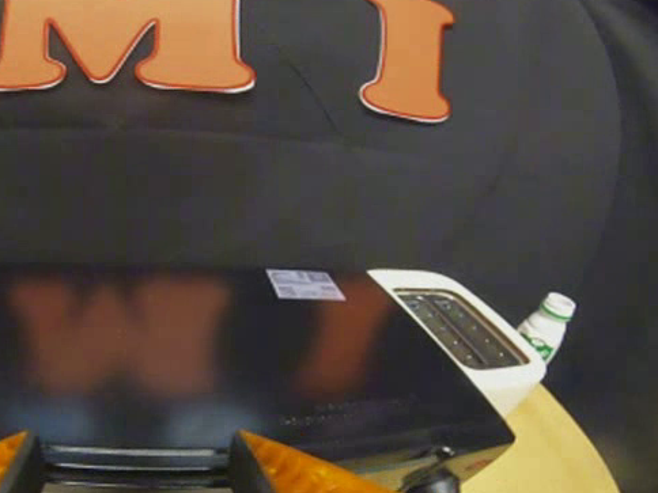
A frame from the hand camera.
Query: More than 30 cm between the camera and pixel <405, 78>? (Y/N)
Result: Y
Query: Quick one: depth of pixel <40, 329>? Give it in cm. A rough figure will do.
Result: 19 cm
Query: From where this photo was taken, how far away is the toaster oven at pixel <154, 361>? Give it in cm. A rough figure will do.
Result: 19 cm
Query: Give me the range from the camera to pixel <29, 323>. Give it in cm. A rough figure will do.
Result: 19 cm
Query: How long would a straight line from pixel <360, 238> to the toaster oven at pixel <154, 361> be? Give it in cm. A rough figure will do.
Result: 51 cm
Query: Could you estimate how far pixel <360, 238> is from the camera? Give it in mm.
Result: 674 mm
